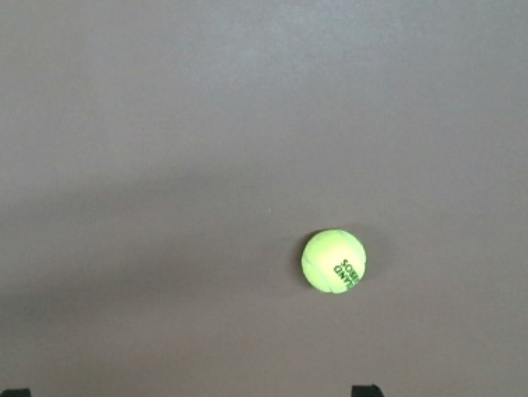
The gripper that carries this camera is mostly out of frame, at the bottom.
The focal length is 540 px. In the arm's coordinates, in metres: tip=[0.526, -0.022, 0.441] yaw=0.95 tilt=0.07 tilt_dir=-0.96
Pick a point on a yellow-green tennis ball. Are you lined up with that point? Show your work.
Yellow-green tennis ball: at (334, 259)
Going straight down, the gripper lands at: (223, 180)
Offset right in the picture: about 0.116 m
Offset up in the picture: about -0.076 m
Picture right, in the arm's axes = (cos(yaw), sin(yaw)) = (cos(0.95), sin(0.95)) = (0.582, 0.813)
Picture up, in the arm's axes = (-sin(yaw), cos(yaw)) = (-0.813, 0.582)
Move = offset right * picture right + offset up * picture up = 0.116 * (0.582, 0.813) + (-0.076) * (-0.813, 0.582) = (0.129, 0.050) m
Goal = tip + move = (0.526, -0.022) + (0.129, 0.050) = (0.655, 0.028) m
Distance to move = sqrt(0.129^2 + 0.050^2) = 0.138 m
Lined up (within 0.02 m)? 0.138 >= 0.02, so no
